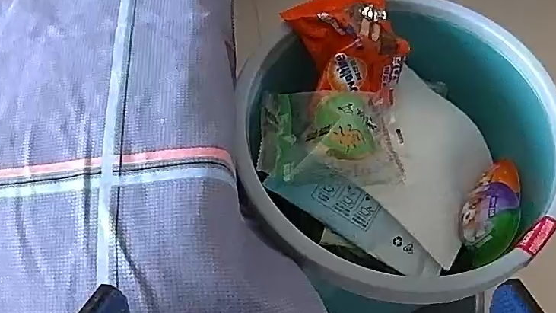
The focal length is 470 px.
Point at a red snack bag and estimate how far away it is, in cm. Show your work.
Pixel: (348, 39)
Edges: (314, 62), (390, 27)
Apparent size = √((390 − 314)² + (62 − 27)²) = 84 px
Actual size ≈ 6.1 cm
Depth = focal length × actual size ÷ apparent size = 470 × 6.1 ÷ 84 = 34.1 cm
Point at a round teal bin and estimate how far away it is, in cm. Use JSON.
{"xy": [492, 76], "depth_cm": 35.0}
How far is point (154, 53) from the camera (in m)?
0.23
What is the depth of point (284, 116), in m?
0.32
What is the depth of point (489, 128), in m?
0.38
